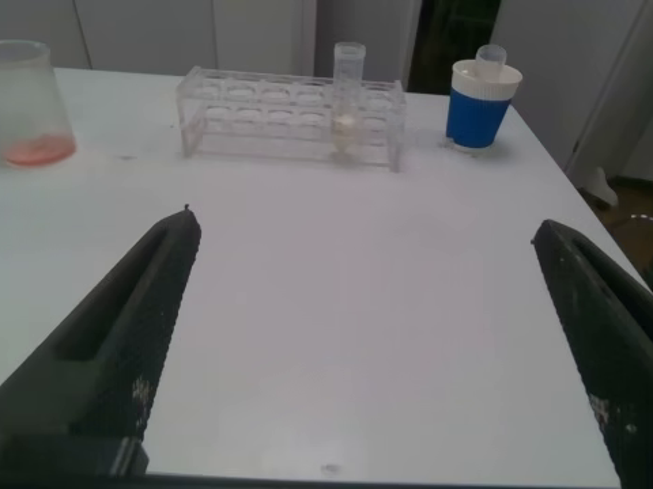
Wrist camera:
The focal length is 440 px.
**Question:** The spot at pixel [611, 405] or the spot at pixel [165, 435], farther from camera?
**Answer:** The more distant is the spot at pixel [165, 435].

**Question:** Out of the spot at pixel [206, 193] and the spot at pixel [584, 59], which is closer in?
**Answer:** The nearer one is the spot at pixel [206, 193].

**Question:** Which has more distance from the camera: the spot at pixel [317, 367] or the spot at pixel [6, 45]?
**Answer:** The spot at pixel [6, 45] is further away.

**Question:** Guess how far the spot at pixel [357, 112] is from the lens.
**Answer:** About 47.5 centimeters.

**Question:** Give me the direct distance from the spot at pixel [611, 405] to the spot at pixel [584, 59].
**Answer:** About 165.9 centimeters apart.

**Question:** Estimate the distance that separates the spot at pixel [206, 193] and the spot at pixel [165, 435].
**Answer:** Roughly 24.5 centimeters in a straight line.

**Question:** Q: distance between the spot at pixel [357, 112] and the spot at pixel [6, 45]?
**Answer:** My estimate is 35.5 centimeters.

